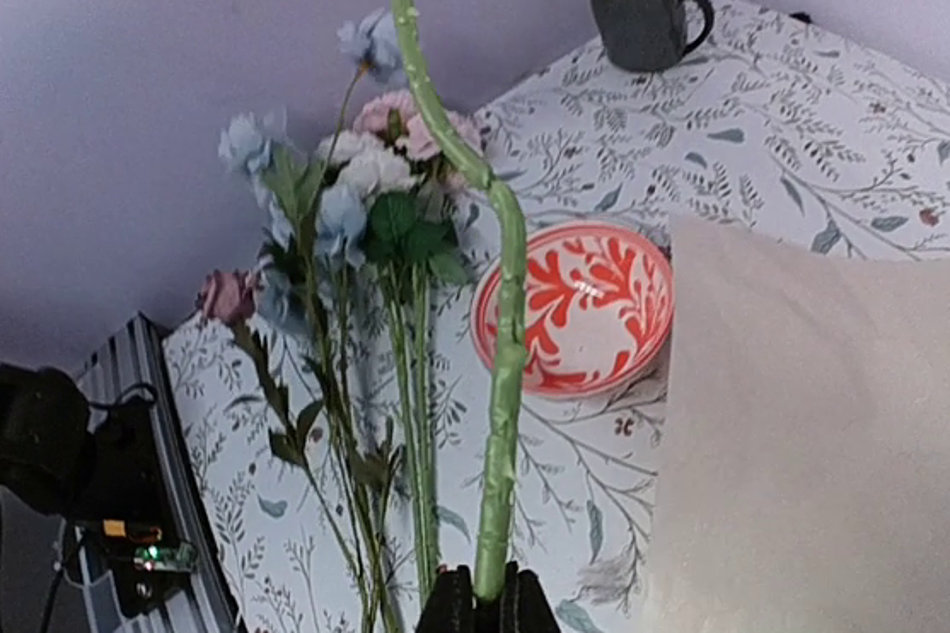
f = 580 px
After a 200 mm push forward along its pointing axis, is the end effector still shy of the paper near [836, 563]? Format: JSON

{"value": false}

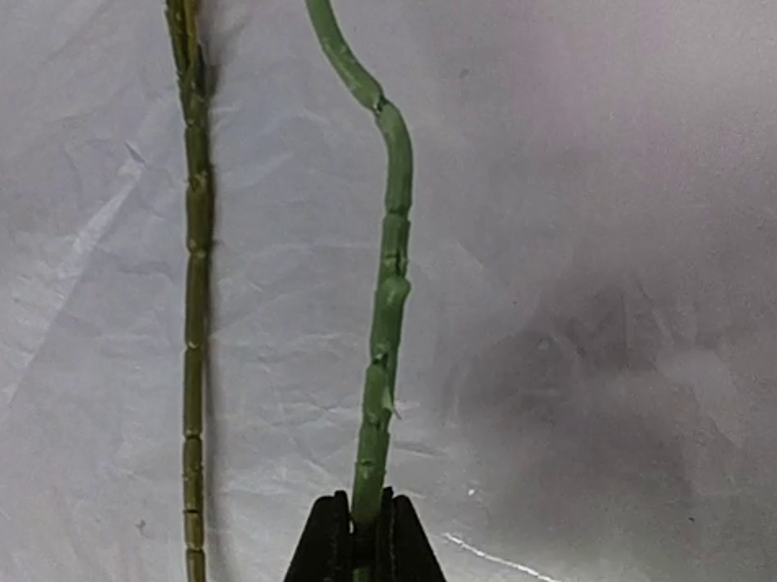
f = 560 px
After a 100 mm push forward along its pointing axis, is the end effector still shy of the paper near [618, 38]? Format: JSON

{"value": false}

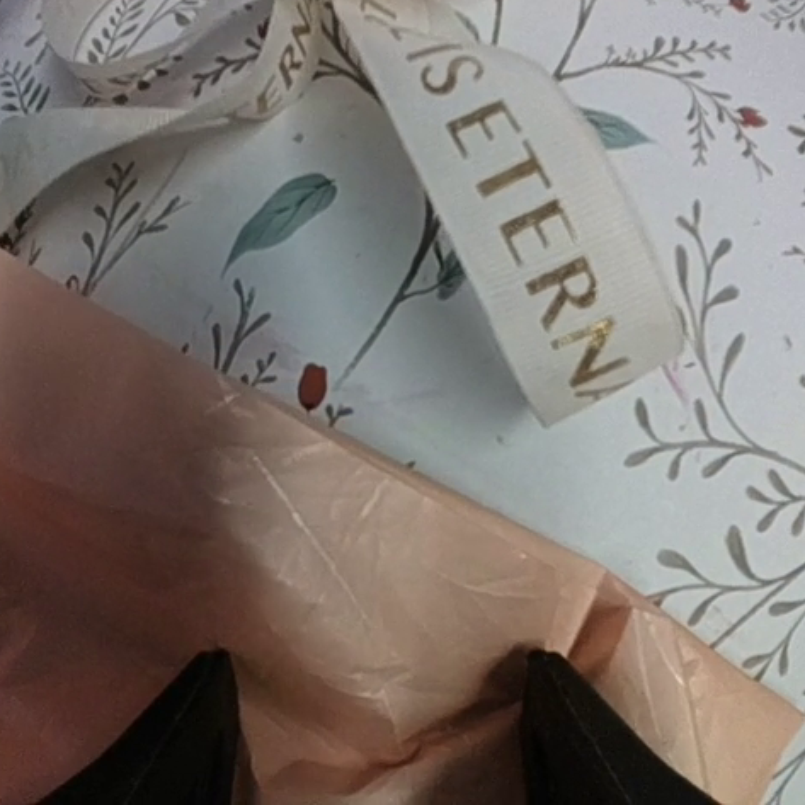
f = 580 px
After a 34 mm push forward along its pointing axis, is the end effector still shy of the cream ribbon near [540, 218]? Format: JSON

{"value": false}

